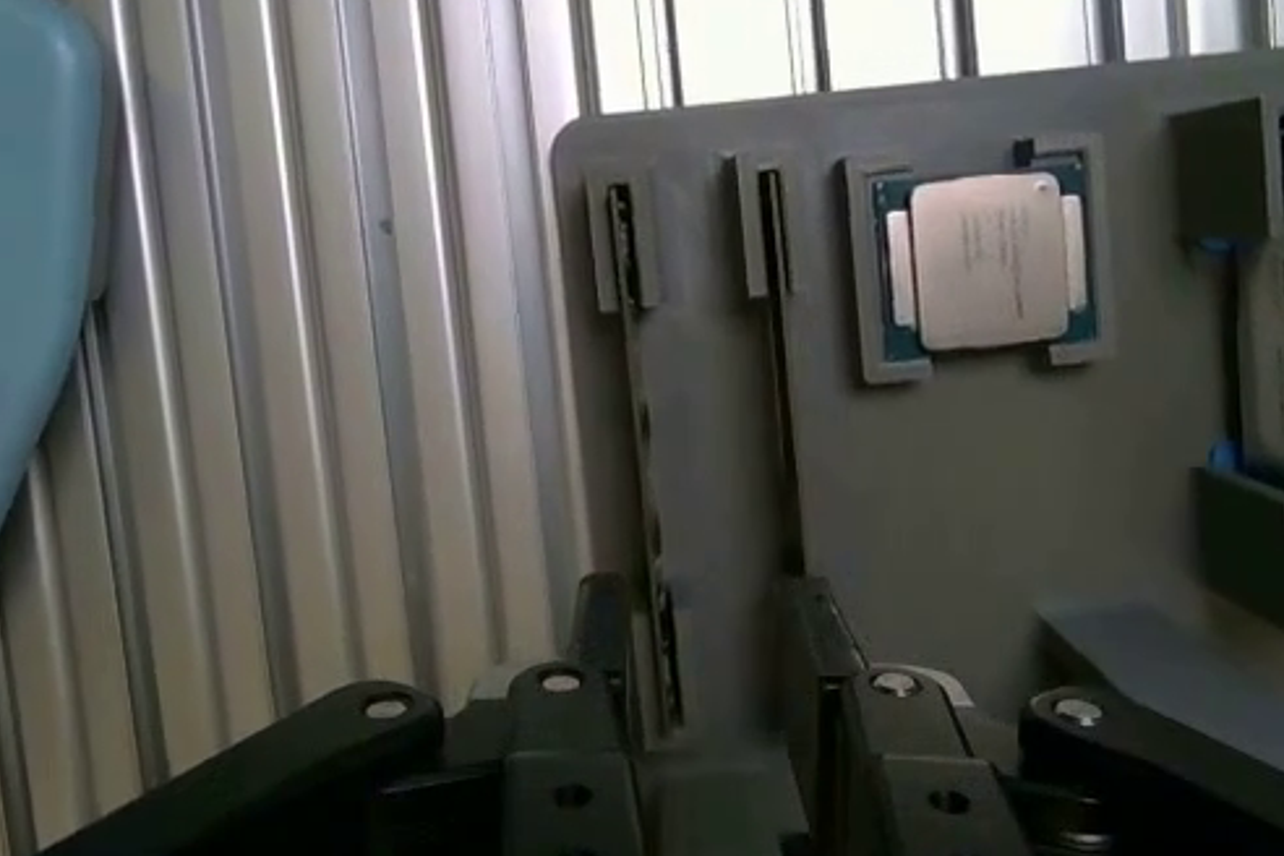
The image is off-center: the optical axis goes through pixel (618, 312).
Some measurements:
Prompt: Where would the processor chip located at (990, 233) be in the camera's coordinate system (x right, y down, z forward)? Give x, y, z in inches.
Response: (3.6, -0.8, 10.0)

